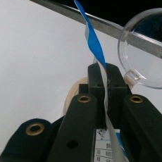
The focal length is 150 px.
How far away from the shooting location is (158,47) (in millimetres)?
156

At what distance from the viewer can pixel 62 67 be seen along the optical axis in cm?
29.5

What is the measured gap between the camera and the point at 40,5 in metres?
0.382

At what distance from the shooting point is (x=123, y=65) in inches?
6.80

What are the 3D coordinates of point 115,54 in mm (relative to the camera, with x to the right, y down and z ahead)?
(79, -61, 346)

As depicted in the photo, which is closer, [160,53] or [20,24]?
[160,53]

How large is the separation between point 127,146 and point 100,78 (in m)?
0.044

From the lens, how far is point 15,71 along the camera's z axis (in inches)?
10.59

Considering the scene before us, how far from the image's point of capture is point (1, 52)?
0.932 ft

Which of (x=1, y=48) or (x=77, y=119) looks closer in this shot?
(x=77, y=119)

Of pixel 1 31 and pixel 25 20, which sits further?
pixel 25 20

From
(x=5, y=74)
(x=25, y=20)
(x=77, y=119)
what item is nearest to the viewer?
(x=77, y=119)

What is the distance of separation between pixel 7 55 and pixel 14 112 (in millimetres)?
112

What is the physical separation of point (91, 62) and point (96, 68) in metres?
0.199

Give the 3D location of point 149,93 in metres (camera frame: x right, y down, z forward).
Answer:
(0.143, 0.026, 0.308)

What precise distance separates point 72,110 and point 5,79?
222mm

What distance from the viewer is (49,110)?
0.803 feet

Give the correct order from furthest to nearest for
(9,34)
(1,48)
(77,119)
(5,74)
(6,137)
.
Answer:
(9,34), (1,48), (5,74), (6,137), (77,119)

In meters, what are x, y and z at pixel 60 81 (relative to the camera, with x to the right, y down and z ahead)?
(-0.035, 0.001, 0.277)

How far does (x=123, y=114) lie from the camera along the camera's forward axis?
0.079 meters

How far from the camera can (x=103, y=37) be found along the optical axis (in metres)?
0.370

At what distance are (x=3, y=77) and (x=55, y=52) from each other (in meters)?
0.105

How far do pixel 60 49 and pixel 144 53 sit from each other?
0.193 m
